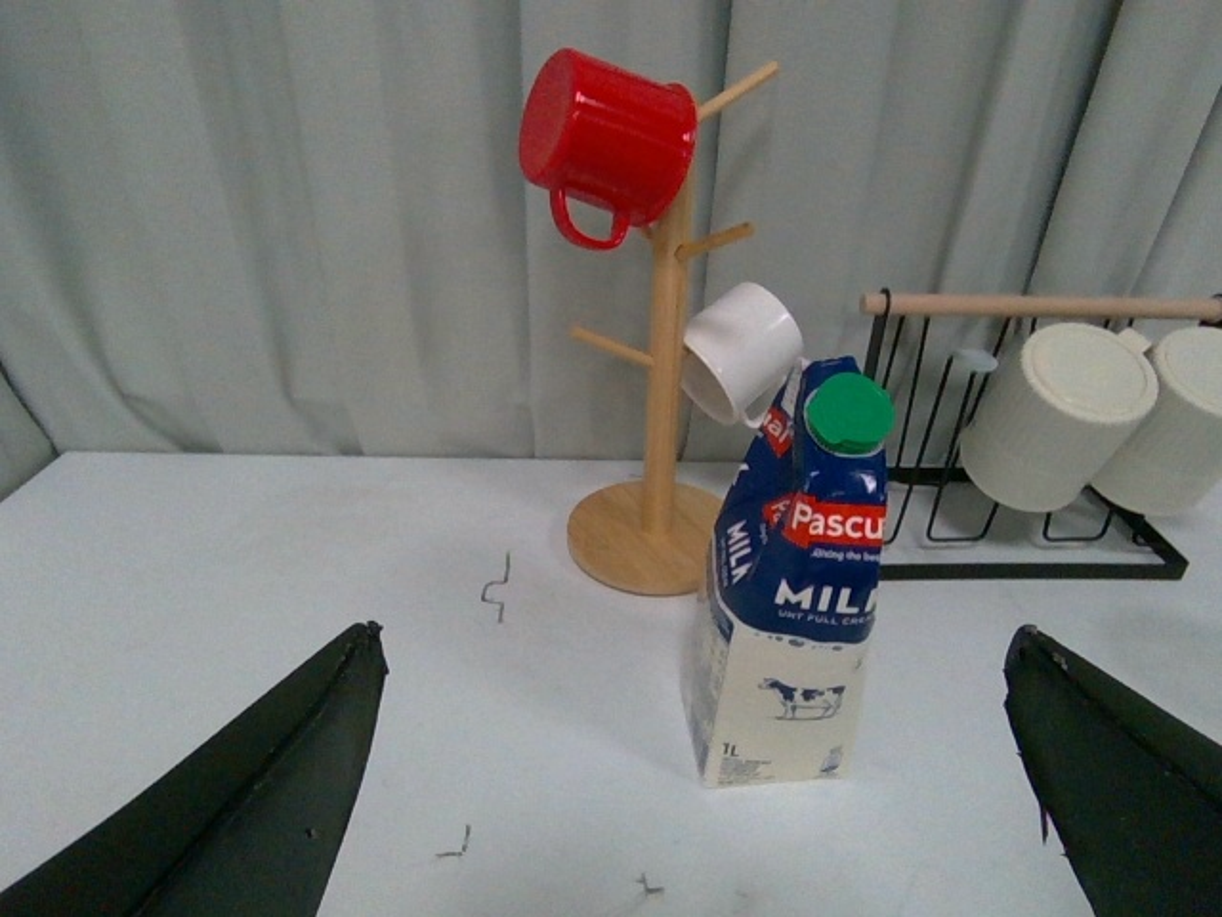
Input: If this photo were mirrored horizontally, would the cup appear to the right or left of the green cap at column 850, row 415?
Output: right
Input: From which side of the photo should a sideways-moving cover start so that the cup stays visible longer than the green cap at column 850, row 415, right or left?
Output: right
Input: Which one would leave more free room on a small plate if set down on it, the cup or the green cap at column 850, row 415?
Output: the green cap
Input: If a gripper carried one of them right in front of its camera, which would leave more of the scene visible, the cup or the green cap at column 850, row 415?
Output: the green cap
